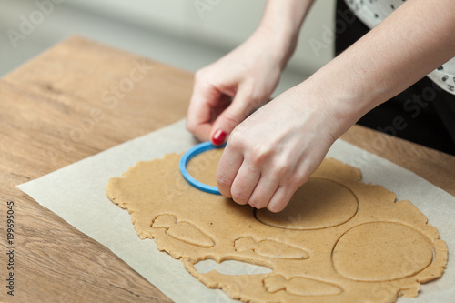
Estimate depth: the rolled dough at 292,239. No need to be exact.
69 cm
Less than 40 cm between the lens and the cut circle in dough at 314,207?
no
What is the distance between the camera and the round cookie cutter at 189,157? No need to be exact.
81 cm
